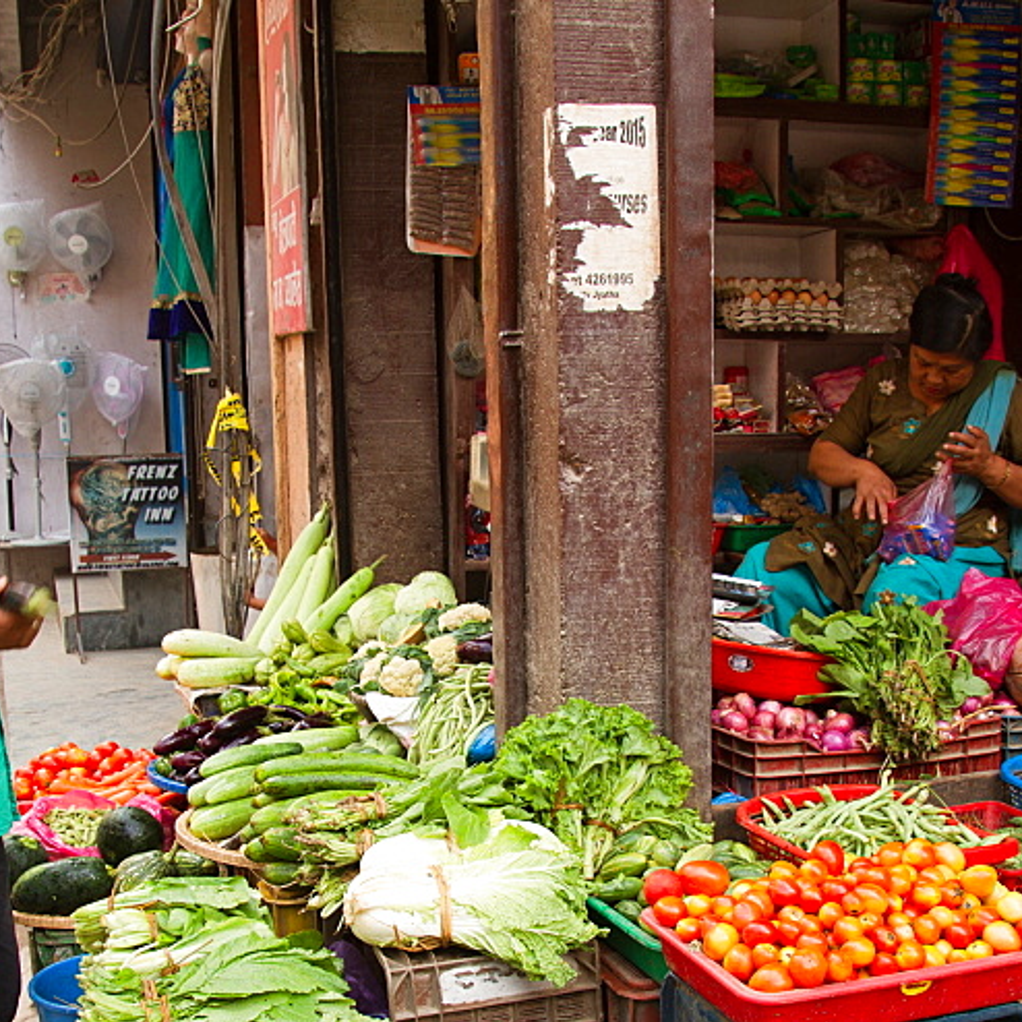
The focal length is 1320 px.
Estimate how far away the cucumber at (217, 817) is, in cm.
421.1
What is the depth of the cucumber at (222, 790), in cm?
429.3
